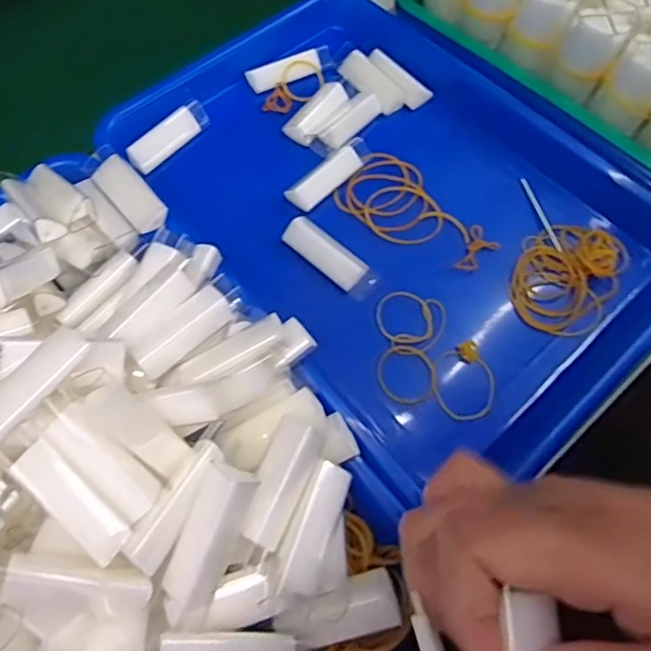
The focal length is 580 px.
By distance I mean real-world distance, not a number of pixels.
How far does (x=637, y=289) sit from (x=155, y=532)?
0.303 metres

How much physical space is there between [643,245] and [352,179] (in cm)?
18.3

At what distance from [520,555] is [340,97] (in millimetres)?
330

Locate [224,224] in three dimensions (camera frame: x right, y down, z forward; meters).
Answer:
(-0.069, -0.069, 0.383)

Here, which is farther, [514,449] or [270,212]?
[270,212]

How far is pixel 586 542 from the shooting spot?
0.596ft

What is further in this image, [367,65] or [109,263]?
[367,65]

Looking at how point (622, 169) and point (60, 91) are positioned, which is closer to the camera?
point (622, 169)

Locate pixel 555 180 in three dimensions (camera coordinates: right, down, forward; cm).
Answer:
(15.3, -10.0, 41.4)

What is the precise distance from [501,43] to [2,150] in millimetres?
603

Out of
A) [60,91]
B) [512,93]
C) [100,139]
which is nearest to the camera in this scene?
[100,139]

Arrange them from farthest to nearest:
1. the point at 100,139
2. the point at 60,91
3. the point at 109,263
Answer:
the point at 60,91
the point at 100,139
the point at 109,263

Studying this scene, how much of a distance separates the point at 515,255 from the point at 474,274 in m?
0.032

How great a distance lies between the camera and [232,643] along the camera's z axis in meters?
0.255

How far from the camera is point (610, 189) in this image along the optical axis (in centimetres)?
40.0

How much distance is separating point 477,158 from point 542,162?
0.135ft

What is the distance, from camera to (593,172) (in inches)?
15.81

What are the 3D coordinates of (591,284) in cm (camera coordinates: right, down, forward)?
(15.9, -2.8, 38.8)

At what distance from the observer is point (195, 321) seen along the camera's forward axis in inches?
11.68

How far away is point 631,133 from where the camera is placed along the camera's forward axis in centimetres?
40.1

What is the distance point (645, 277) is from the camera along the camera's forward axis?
383 mm

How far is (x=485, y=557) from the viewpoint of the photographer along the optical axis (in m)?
0.181

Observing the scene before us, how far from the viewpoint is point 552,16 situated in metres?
0.380
